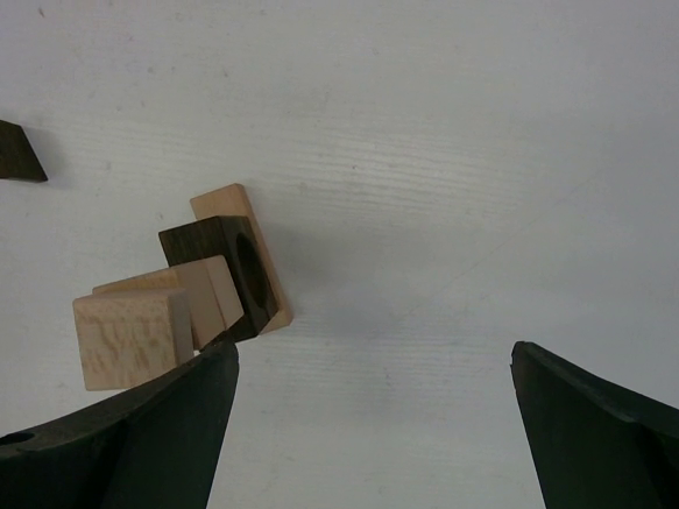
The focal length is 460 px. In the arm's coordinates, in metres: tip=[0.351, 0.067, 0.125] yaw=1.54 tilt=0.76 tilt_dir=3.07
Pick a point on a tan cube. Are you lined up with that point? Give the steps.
Tan cube: pixel (133, 332)
Where the gripper would land, going straight down: (372, 288)
Error right in the picture ~ -0.074 m
Error up in the picture ~ 0.006 m, after correcting for the viewing angle (in raw pixels, the point is below the landing spot)
Picture right, in the arm's axes = (cos(yaw), sin(yaw)) = (cos(1.54), sin(1.54)) = (0.031, 1.000)
Picture up, in the arm's axes = (-sin(yaw), cos(yaw)) = (-1.000, 0.031)
Move = error right * picture right + error up * picture up = -0.074 * (0.031, 1.000) + 0.006 * (-1.000, 0.031) = (-0.008, -0.074) m
Goal = tip + move = (0.351, 0.067) + (-0.008, -0.074) = (0.343, -0.007) m
Length of the move = sqrt((-0.008)**2 + (-0.074)**2) = 0.074 m
Lined up (within 0.02 m)? 0.074 >= 0.02, so no
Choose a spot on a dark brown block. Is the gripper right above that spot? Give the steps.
Dark brown block: pixel (19, 163)
Where the gripper would land, going straight down: (372, 288)
Error right in the picture ~ -0.195 m
Error up in the picture ~ 0.073 m
Picture right, in the arm's axes = (cos(yaw), sin(yaw)) = (cos(1.54), sin(1.54)) = (0.031, 1.000)
Picture up, in the arm's axes = (-sin(yaw), cos(yaw)) = (-1.000, 0.031)
Move = error right * picture right + error up * picture up = -0.195 * (0.031, 1.000) + 0.073 * (-1.000, 0.031) = (-0.079, -0.193) m
Goal = tip + move = (0.351, 0.067) + (-0.079, -0.193) = (0.272, -0.126) m
Length of the move = sqrt((-0.079)**2 + (-0.193)**2) = 0.209 m
Lined up (within 0.02 m)? 0.209 >= 0.02, so no
